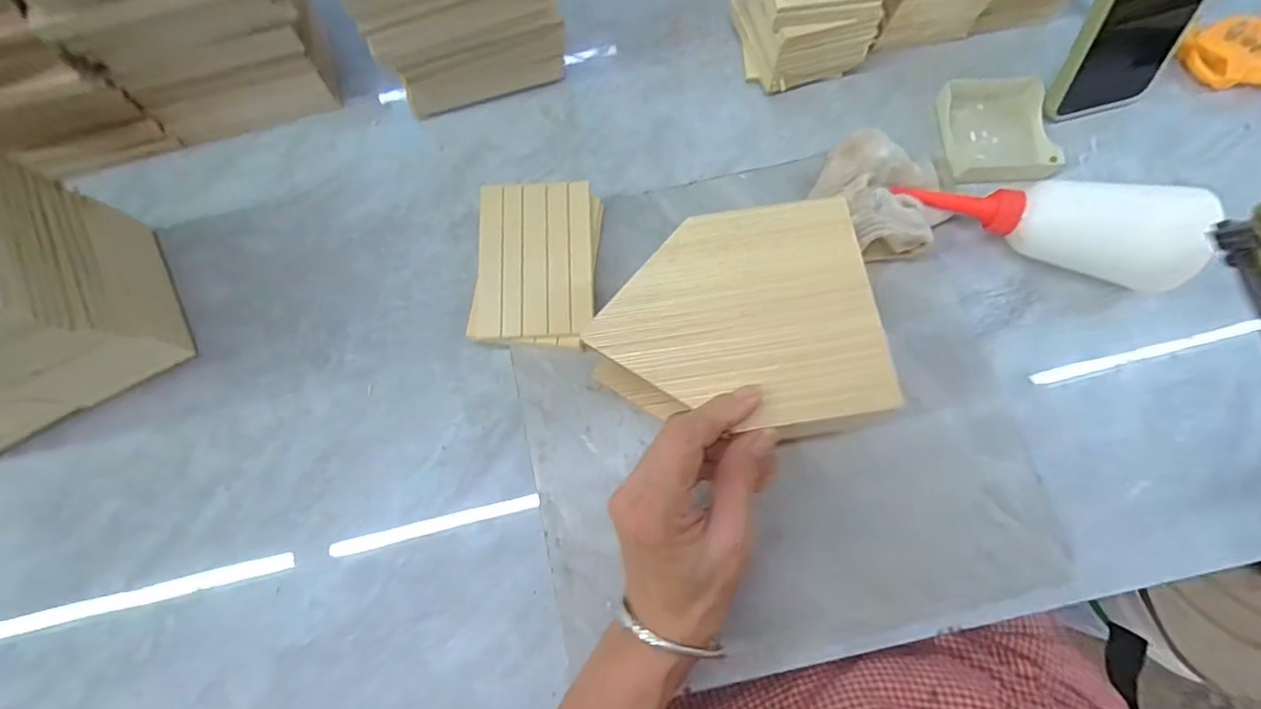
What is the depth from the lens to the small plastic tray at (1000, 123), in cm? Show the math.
Edges: (943, 155), (1064, 155)
Real size across the line of sight ≈ 8.8 cm
Apparent size = 1064 − 943 = 121 px
Focal length ≈ 550 px
Distance from the camera = focal length × real size ÷ apparent size = 550 × 8.8 ÷ 121 = 40.0 cm
